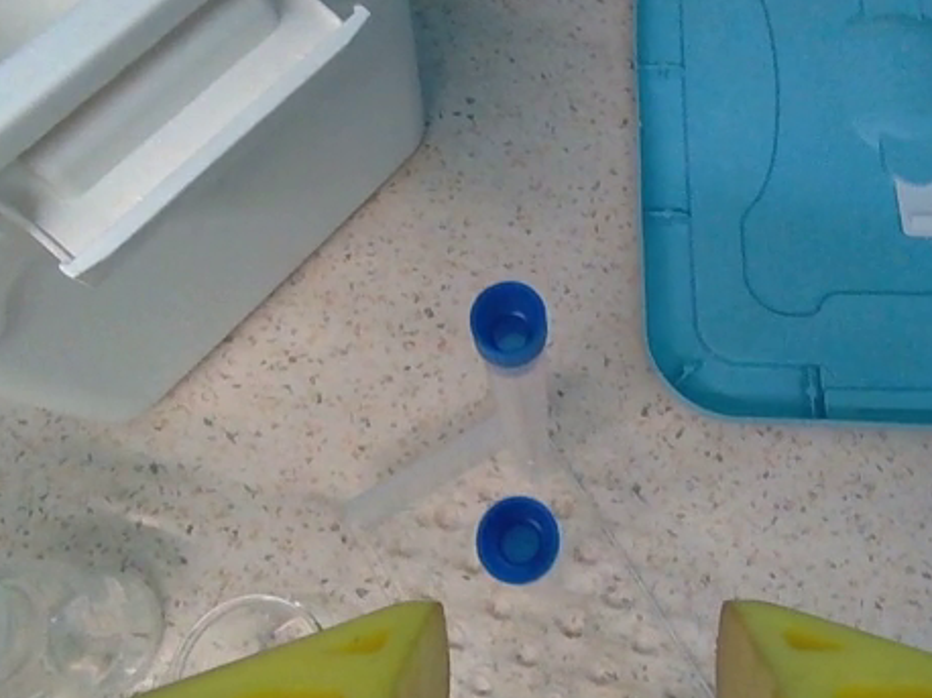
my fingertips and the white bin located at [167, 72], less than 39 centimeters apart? Yes
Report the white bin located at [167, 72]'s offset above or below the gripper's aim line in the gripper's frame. Up by 4.7 centimeters
